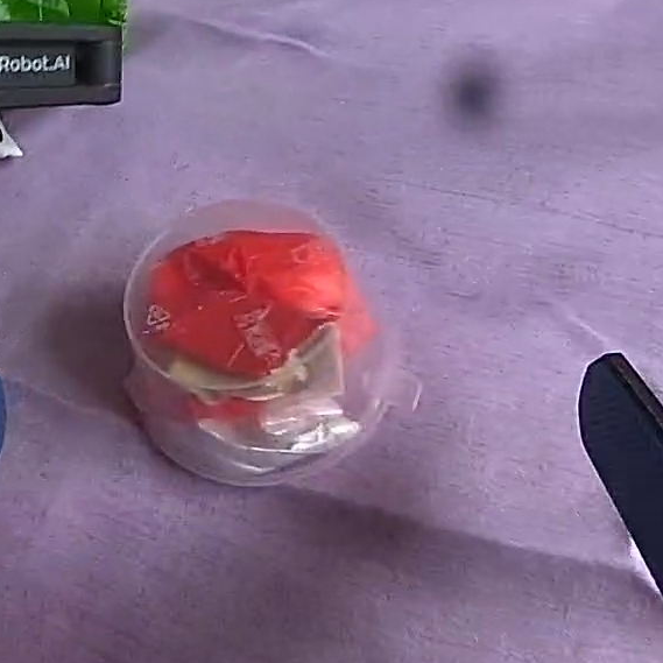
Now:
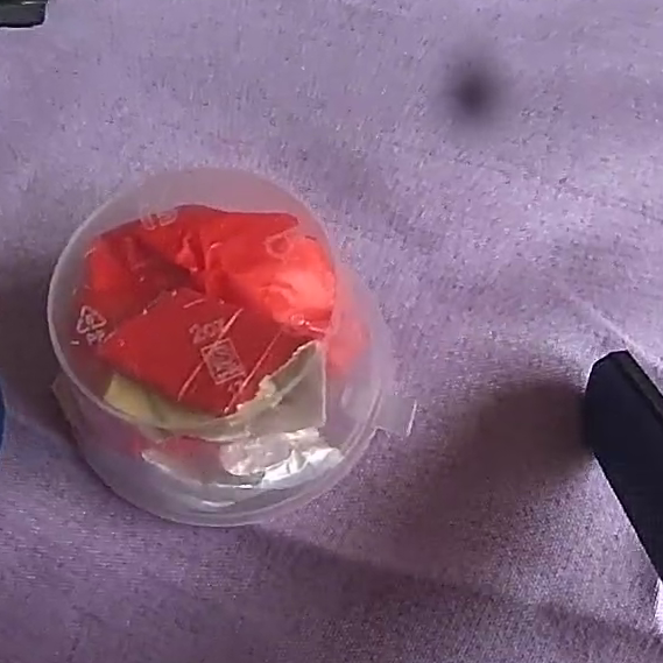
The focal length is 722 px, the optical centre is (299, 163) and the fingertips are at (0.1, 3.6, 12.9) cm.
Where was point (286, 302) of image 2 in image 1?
[308, 297]
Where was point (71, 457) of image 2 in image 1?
[139, 438]
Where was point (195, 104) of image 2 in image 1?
[236, 156]
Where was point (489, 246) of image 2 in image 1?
[481, 260]
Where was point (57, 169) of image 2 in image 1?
[122, 214]
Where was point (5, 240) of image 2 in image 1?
[79, 272]
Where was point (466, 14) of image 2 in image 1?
[462, 69]
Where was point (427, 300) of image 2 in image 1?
[429, 305]
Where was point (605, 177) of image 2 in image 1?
[579, 198]
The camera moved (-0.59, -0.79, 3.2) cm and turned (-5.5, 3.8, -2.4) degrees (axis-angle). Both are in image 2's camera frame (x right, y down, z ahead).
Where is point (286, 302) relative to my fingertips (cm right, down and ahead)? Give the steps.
Match in image 1: (308, 297)
Lens distortion: small
Without the rotation = (308, 297) rotated by (5.5, -3.8, 2.4) degrees = (256, 226)
Disparity in y = 226 - 302 = -76 px
Pixels from centre = 226 - 163 = 63 px
Depth = (focal length * move down - pixels from centre * move ahead) / disparity = (722 * (-0.79) - 63 * 3.2) / (-76) = (-570.38 - 201.6) / (-76) = -771.98 / (-76) = 10.2 cm
Right of the camera = (x - centre x) * depth / focal length = (286 - 299) * 10.2 / 722 = -0.2 cm
Down from the camera = (y - centre y) * depth / focal length = (302 - 163) * 10.2 / 722 = 2.0 cm
Offset = (right, down, depth) - fingertips = (-0.2, 2.0, 10.2) - (0.1, 3.6, 12.9) = (-0.3, -1.6, -2.7) cm
If I closed now, would that point be between the fingertips? no
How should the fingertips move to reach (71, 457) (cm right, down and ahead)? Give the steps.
Match in image 1: (139, 438)
Lens distortion: noticeable, but triangulation still works here
Without the rotation = (139, 438) rotated by (5.5, -3.8, 2.4) degrees = (84, 357)
Disparity in y = 357 - 457 = -100 px
Pixels from centre = 357 - 163 = 194 px
Depth = (focal length * move down - pixels from centre * move ahead) / disparity = (722 * (-0.79) - 194 * 3.2) / (-100) = (-570.38 - 620.8) / (-100) = -1191.18 / (-100) = 11.9 cm
Right of the camera ~ -4.1 cm
Down from the camera ~ 5.4 cm
Offset = (right, down, depth) - fingertips = (-4.1, 5.4, 11.9) - (0.1, 3.6, 12.9) = (-4.2, 1.8, -1.0) cm
If I closed now, would that point be between the fingertips? maybe
